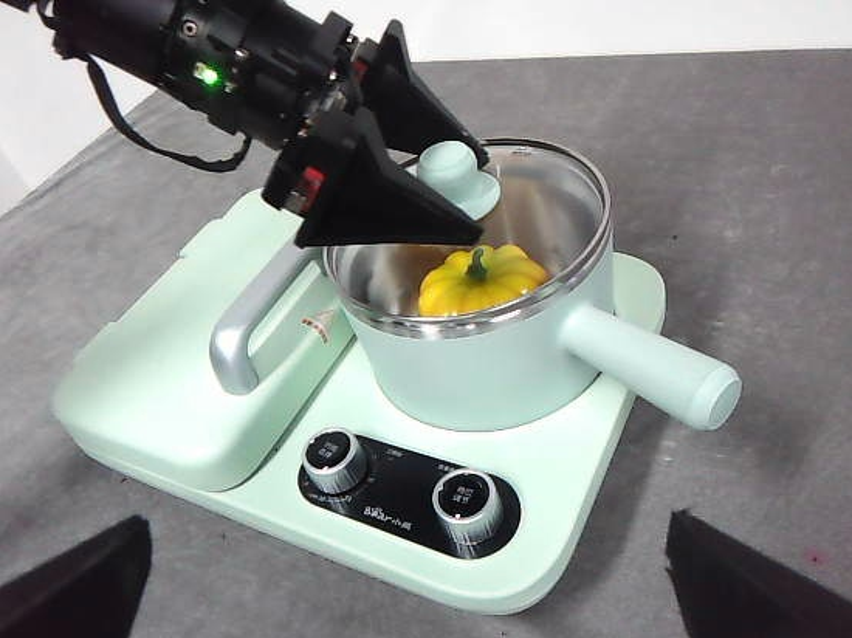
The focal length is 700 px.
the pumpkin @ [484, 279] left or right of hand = right
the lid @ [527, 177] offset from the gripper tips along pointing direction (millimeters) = 311
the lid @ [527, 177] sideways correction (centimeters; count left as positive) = -7
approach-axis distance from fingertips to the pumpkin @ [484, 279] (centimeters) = 29
